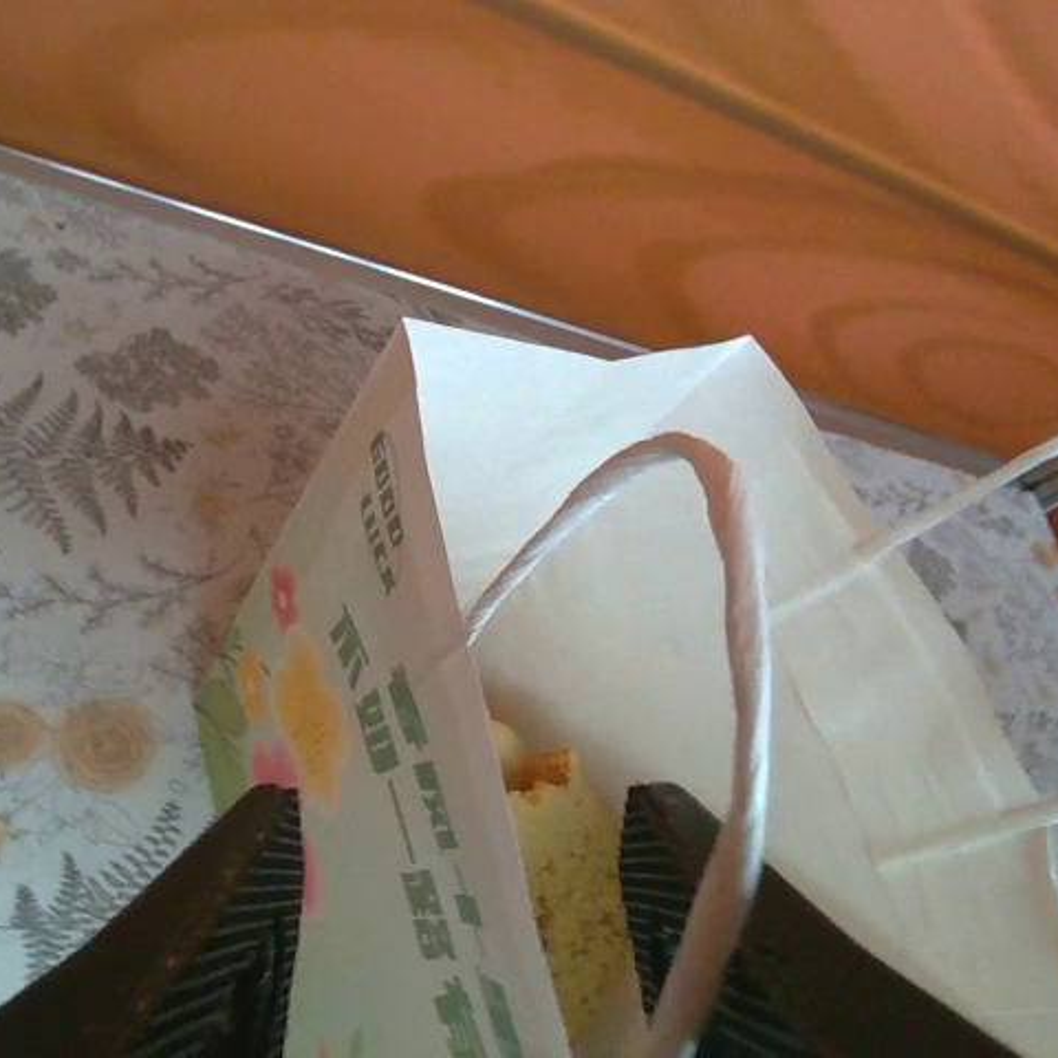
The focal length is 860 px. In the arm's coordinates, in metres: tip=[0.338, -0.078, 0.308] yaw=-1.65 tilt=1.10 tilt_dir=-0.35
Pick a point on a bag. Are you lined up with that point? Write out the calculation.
Bag: at (402, 728)
Where the gripper would land if lowered straight down: (107, 999)
Error right in the image ≈ 0.029 m
Error up in the image ≈ 0.043 m
Image right, in the arm's axes = (cos(yaw), sin(yaw)) = (cos(-1.65), sin(-1.65)) = (-0.079, -0.997)
Image up, in the arm's axes = (-sin(yaw), cos(yaw)) = (0.997, -0.079)
Move = error right × image right + error up × image up = 0.029 × (-0.079, -0.997) + 0.043 × (0.997, -0.079) = (0.041, -0.032) m
Goal = tip + move = (0.338, -0.078) + (0.041, -0.032) = (0.379, -0.110) m
Length of the move = √(0.041² + (-0.032)²) = 0.052 m
Lined up (within 0.02 m)? 0.052 ≥ 0.02, so no
